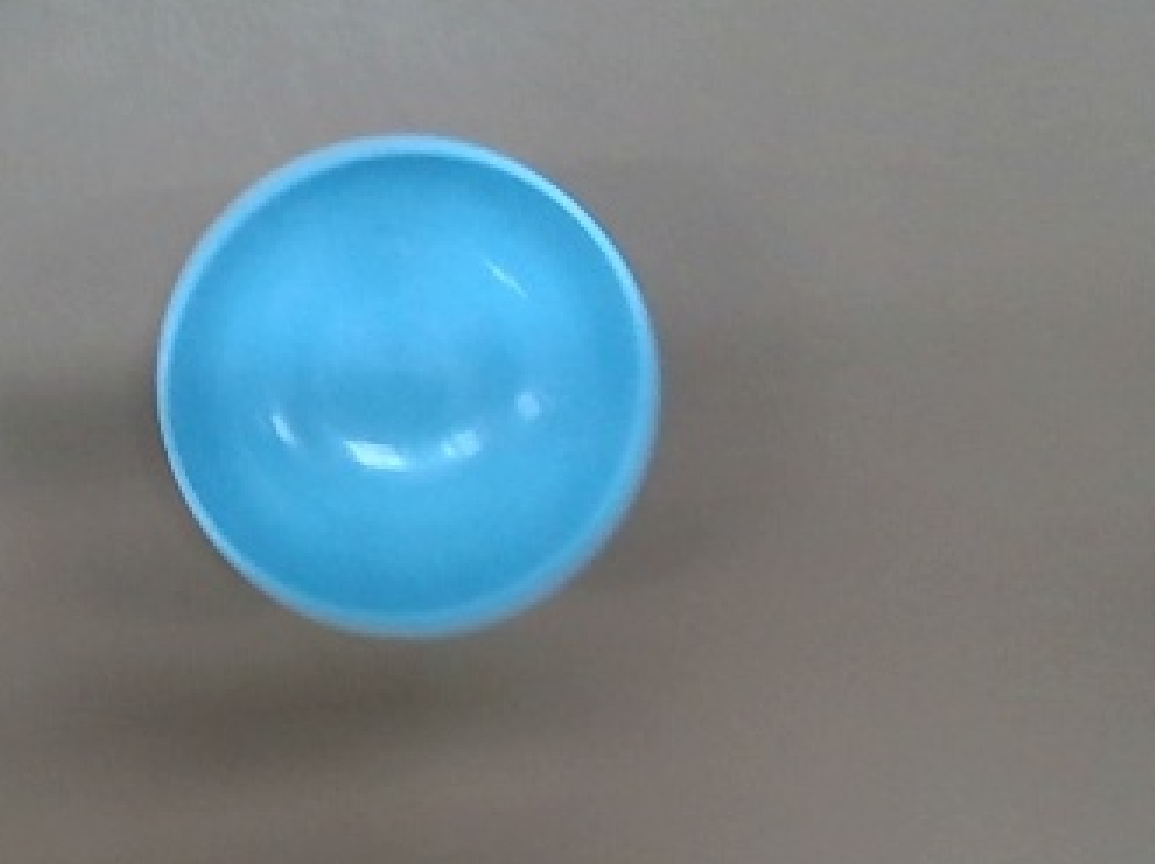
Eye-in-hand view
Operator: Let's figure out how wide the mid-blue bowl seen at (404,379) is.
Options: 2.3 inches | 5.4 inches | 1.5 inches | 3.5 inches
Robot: 5.4 inches
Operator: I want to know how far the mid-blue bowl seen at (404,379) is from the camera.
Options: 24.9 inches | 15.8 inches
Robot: 15.8 inches
